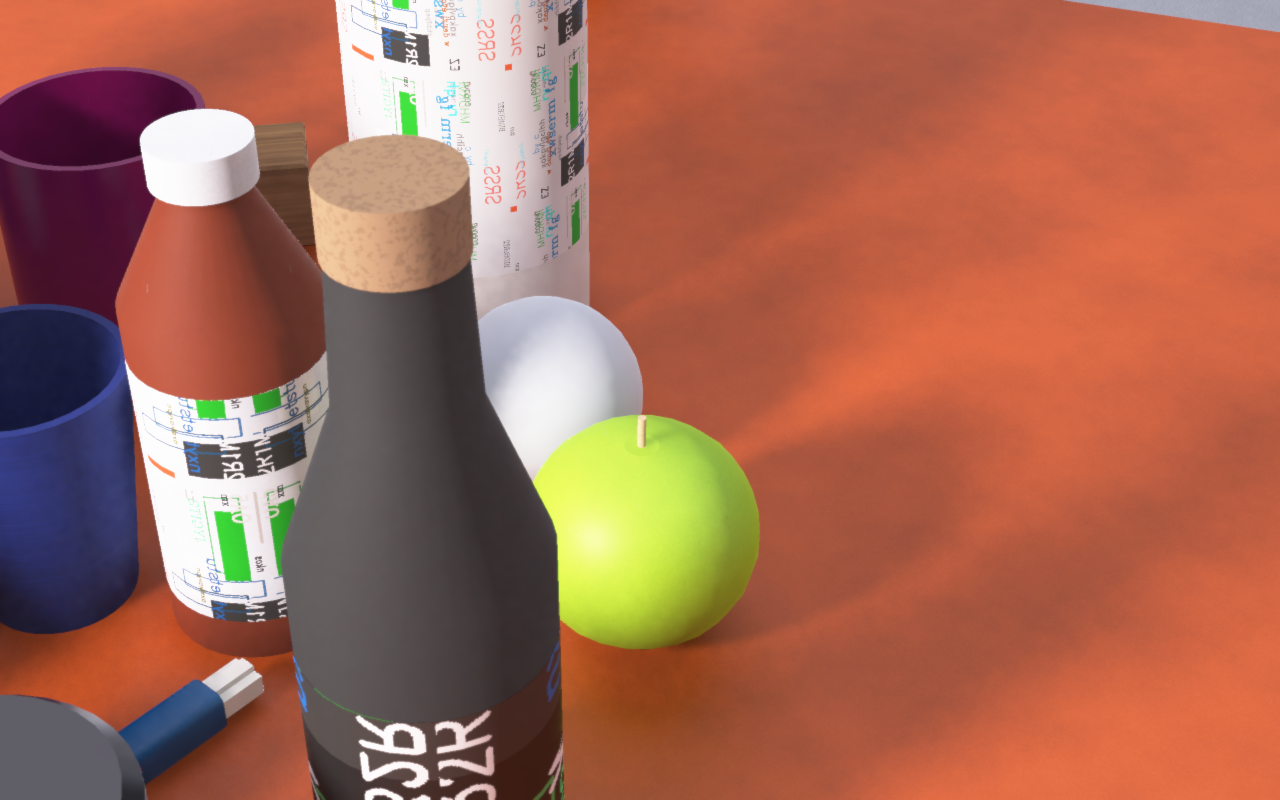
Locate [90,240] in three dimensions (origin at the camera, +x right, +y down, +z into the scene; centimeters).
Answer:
(-19.6, -5.7, 66.2)

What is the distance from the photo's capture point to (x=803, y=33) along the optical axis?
3.043 ft

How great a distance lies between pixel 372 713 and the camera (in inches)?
15.48

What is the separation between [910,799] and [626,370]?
16.8 centimetres

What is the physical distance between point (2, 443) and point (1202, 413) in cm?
41.4

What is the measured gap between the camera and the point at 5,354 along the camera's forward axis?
0.58 m

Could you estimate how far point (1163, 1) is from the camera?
2.71 meters

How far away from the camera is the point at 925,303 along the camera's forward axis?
2.402 ft

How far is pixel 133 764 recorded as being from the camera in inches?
15.48

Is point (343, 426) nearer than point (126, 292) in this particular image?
Yes

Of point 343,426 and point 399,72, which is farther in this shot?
point 399,72

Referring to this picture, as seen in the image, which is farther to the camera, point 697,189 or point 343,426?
point 697,189

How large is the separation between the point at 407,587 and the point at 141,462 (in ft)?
0.98

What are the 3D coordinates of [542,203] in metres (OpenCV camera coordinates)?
(-0.035, -0.070, 0.664)

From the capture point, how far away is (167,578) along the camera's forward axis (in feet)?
1.89

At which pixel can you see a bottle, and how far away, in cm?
(222, 377), 50.8 cm

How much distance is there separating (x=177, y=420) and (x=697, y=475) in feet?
0.49

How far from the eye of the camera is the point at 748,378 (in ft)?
2.27
